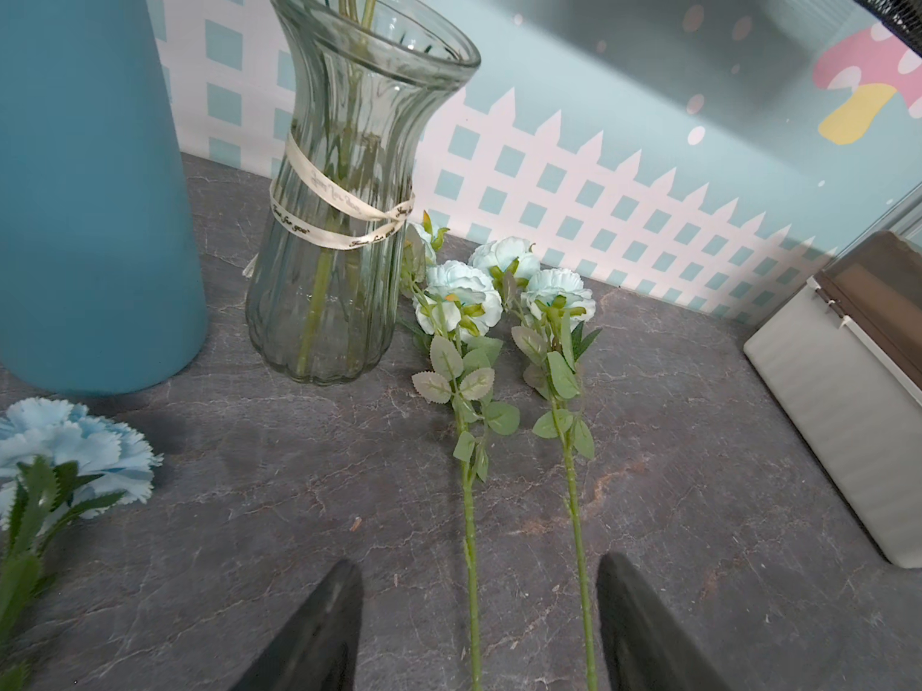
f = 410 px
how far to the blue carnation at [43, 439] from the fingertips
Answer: 196 mm.
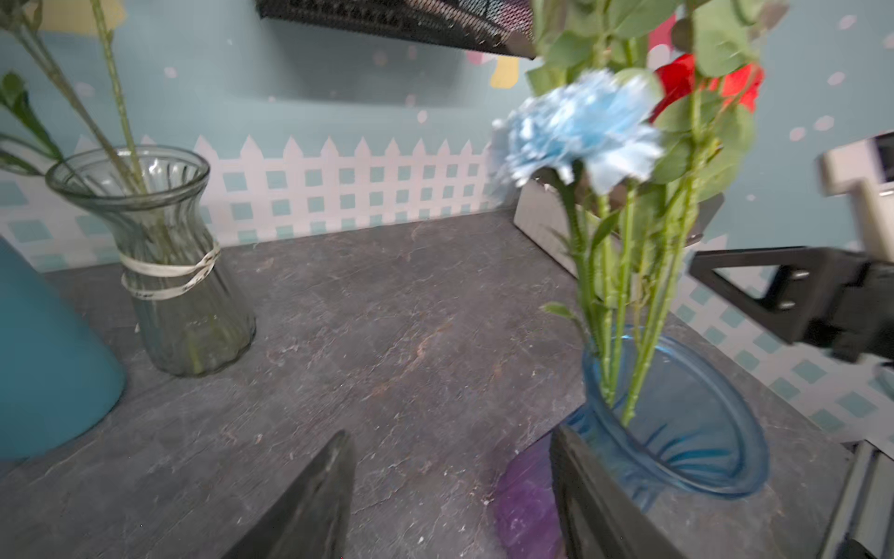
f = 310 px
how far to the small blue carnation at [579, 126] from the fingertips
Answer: 113 mm.
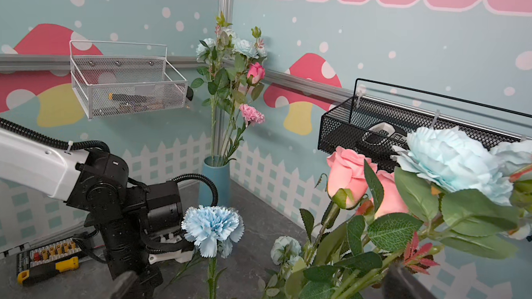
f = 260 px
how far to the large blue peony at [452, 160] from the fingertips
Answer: 159 mm.
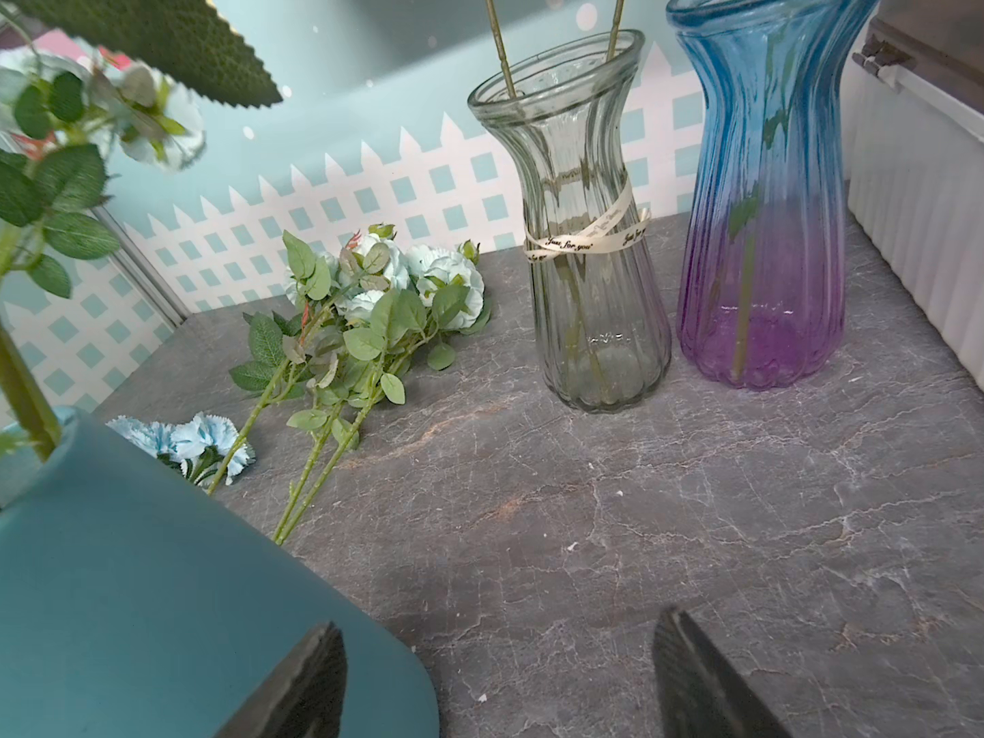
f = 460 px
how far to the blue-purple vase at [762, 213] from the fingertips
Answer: 278 mm.
